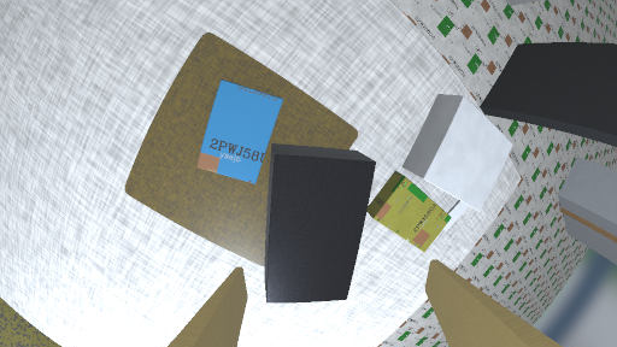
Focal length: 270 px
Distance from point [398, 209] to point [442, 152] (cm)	11 cm
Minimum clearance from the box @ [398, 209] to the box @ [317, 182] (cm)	3 cm
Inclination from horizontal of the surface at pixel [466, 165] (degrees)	0 degrees
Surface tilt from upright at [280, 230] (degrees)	90 degrees
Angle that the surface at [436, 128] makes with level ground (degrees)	90 degrees
